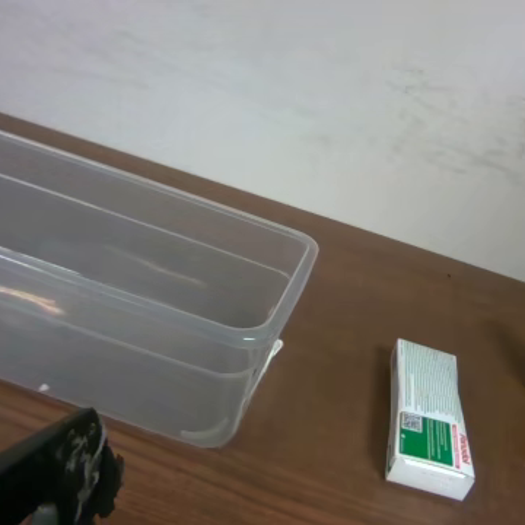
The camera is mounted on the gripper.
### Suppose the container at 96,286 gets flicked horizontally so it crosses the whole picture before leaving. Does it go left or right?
right

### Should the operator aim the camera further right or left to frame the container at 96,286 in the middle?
left

